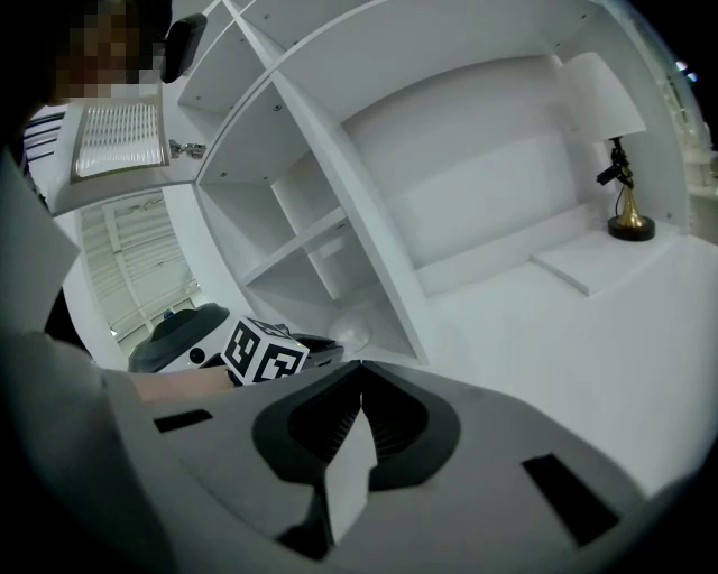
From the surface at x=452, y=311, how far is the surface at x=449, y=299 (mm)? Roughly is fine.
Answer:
around 47 millimetres
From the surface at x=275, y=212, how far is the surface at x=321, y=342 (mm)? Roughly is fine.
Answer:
around 374 millimetres
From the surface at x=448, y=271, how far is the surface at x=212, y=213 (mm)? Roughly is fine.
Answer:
around 557 millimetres
